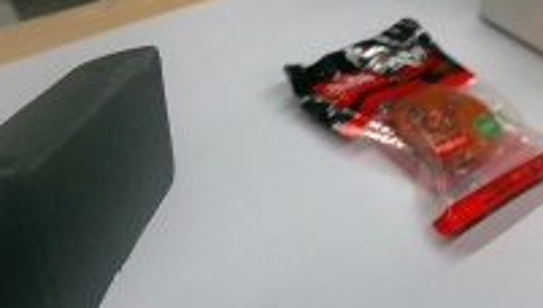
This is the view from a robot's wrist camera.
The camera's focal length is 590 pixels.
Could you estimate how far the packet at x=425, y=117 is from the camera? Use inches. 13 in
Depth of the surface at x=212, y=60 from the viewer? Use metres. 0.40 m
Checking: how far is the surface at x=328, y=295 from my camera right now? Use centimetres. 27 cm
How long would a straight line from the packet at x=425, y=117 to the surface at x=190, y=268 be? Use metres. 0.15 m
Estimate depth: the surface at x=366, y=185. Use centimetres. 32 cm
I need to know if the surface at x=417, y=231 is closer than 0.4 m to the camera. Yes
